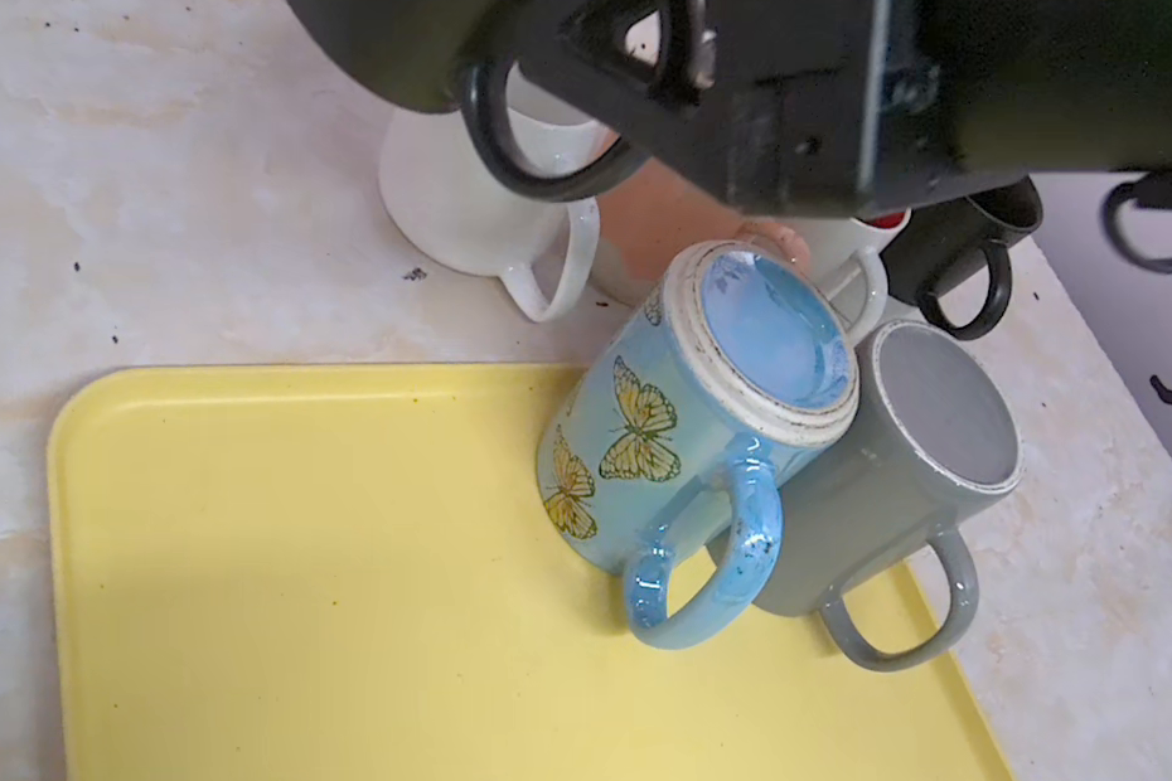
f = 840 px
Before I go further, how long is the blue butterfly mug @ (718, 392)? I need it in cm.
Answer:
My estimate is 13.1 cm.
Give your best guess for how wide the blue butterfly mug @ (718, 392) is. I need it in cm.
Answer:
Close to 8.5 cm.
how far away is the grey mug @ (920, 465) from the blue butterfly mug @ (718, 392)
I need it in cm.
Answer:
That's roughly 8.7 cm.
